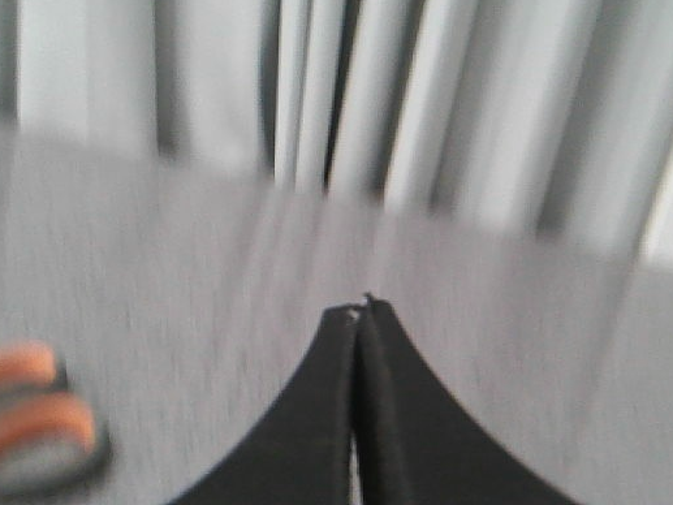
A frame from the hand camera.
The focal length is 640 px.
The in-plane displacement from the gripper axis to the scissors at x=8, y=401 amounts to 14.0 centimetres left and 10.3 centimetres down.
